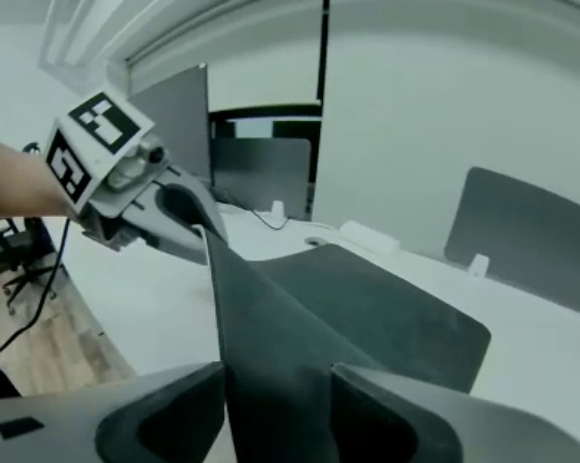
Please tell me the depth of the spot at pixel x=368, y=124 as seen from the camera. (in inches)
About 30.5 in from the camera.
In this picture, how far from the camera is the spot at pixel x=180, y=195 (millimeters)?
It's roughly 230 mm from the lens.
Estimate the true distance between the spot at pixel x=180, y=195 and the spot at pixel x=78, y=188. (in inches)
Somewhere around 4.1 in.
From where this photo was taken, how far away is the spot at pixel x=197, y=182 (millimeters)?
Approximately 243 mm.
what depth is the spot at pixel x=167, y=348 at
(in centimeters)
I'd say 23.0 cm.
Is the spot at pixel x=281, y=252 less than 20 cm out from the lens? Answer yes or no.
no
